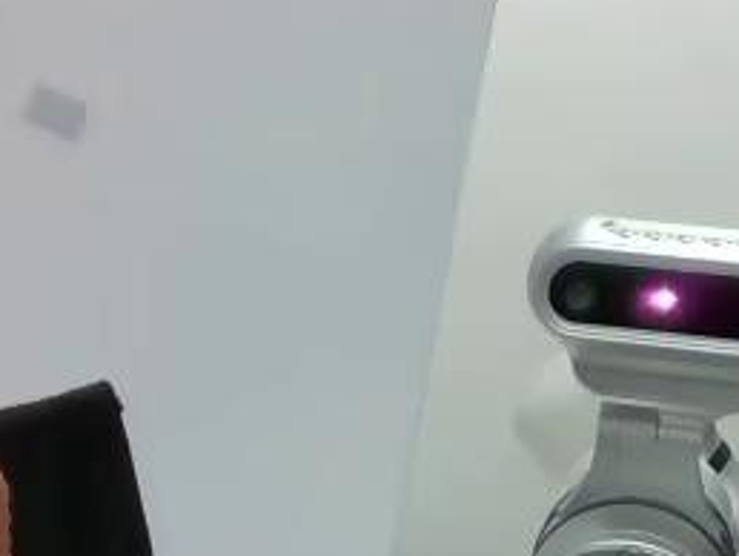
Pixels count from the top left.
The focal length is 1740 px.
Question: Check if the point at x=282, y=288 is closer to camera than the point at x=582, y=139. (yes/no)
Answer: yes

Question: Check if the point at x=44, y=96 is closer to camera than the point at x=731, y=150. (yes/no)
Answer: yes

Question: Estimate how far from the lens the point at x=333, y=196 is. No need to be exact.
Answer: about 822 millimeters

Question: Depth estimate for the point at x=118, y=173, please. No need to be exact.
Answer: about 830 millimeters

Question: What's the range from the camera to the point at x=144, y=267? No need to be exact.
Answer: about 832 millimeters

